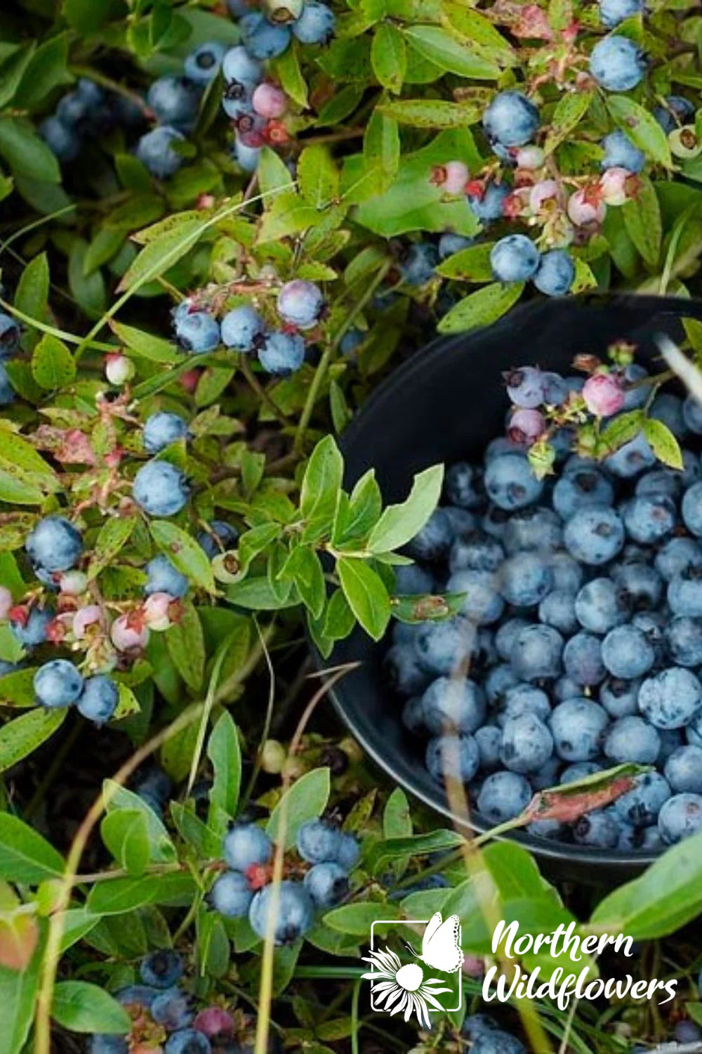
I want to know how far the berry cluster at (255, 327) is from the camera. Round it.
46 centimetres
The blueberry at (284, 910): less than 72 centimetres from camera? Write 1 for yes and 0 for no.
1
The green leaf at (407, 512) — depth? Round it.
45 centimetres
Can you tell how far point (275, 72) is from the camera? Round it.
49 centimetres
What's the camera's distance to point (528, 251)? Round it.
47 centimetres
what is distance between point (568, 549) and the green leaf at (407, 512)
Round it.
6 centimetres
